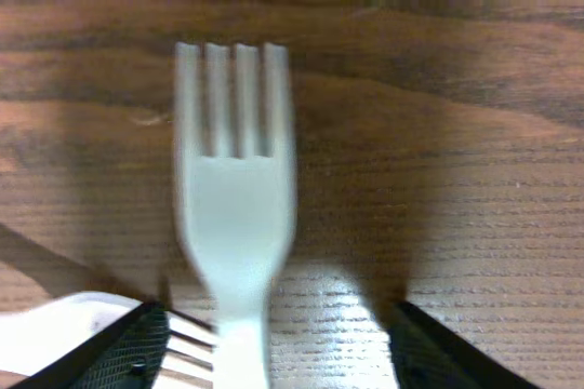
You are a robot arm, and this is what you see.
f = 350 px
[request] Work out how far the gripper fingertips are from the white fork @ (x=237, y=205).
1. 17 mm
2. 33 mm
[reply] 2
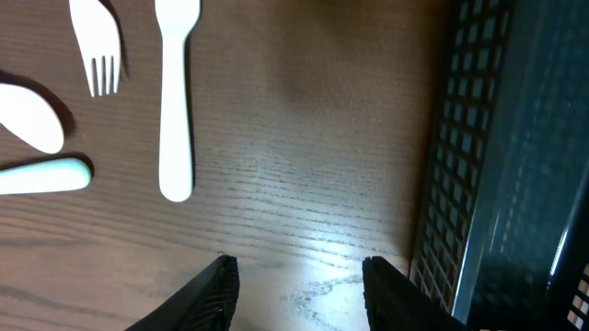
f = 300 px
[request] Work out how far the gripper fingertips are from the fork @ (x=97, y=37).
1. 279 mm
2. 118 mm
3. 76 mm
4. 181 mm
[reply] 4
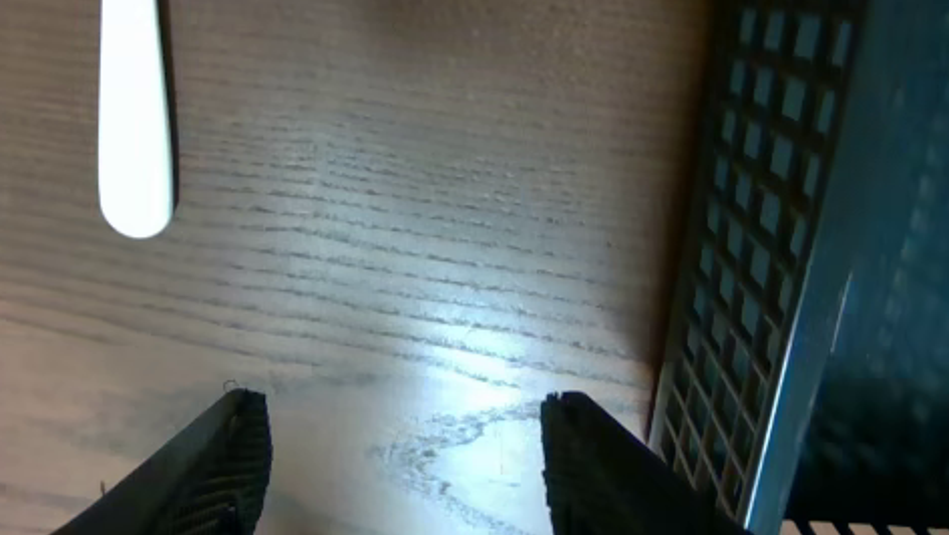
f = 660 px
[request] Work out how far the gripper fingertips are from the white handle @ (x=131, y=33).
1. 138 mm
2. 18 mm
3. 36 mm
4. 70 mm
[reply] 1
